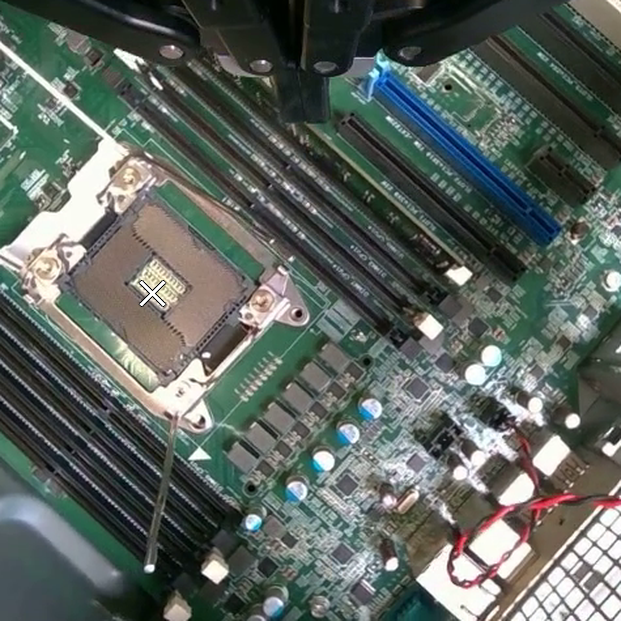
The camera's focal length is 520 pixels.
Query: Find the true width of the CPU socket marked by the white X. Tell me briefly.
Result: About 8.7 cm, judging by the image.
